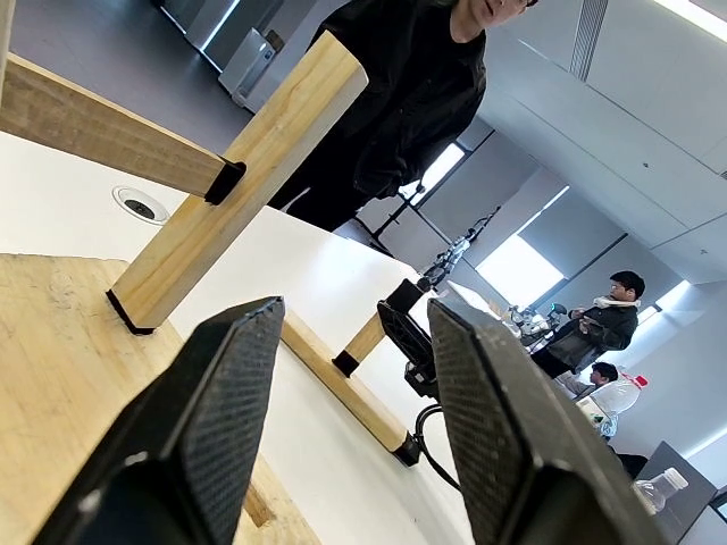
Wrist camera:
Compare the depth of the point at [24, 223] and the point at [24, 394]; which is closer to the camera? point at [24, 394]
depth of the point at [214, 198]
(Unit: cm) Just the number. 20.2
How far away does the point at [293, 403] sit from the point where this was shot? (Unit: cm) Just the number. 32.2
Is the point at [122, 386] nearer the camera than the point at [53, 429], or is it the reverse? point at [53, 429]
